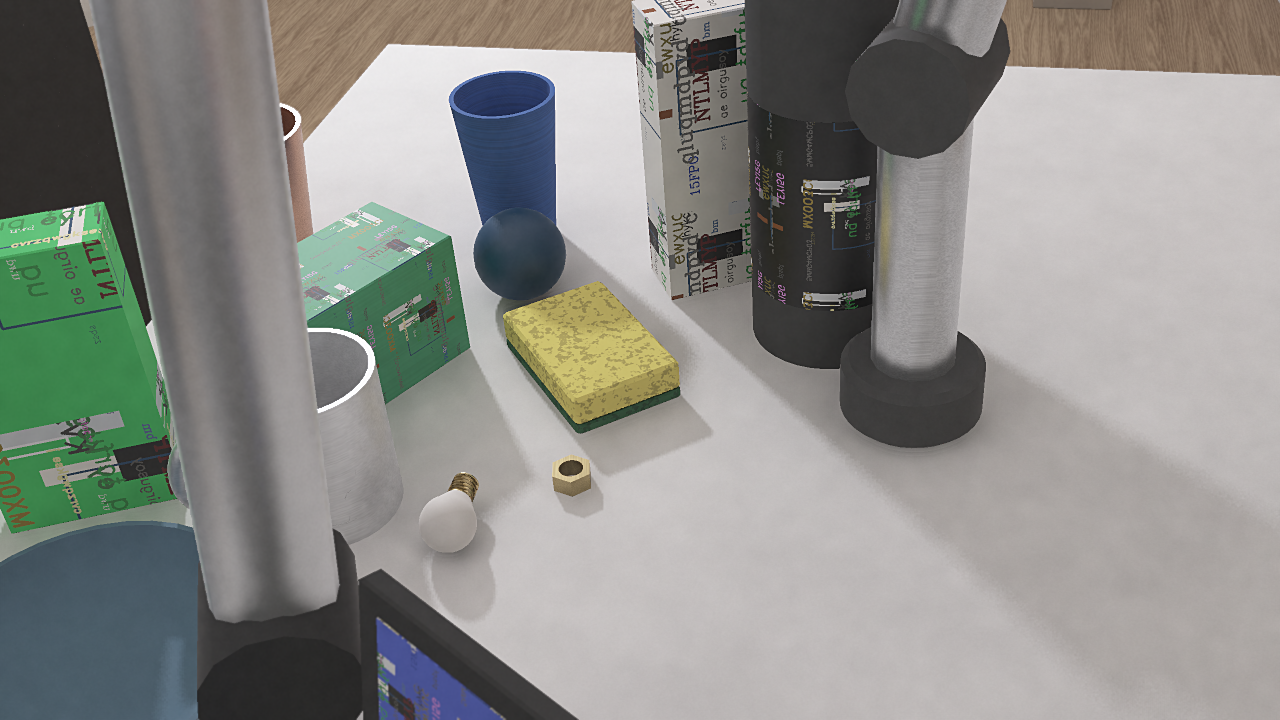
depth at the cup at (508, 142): 0.873 m
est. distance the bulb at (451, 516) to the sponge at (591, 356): 0.142 m
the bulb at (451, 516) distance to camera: 0.696 m
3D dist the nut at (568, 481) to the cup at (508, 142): 0.243 m
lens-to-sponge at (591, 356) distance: 0.796 m
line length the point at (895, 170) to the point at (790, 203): 0.091 m
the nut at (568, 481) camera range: 0.734 m
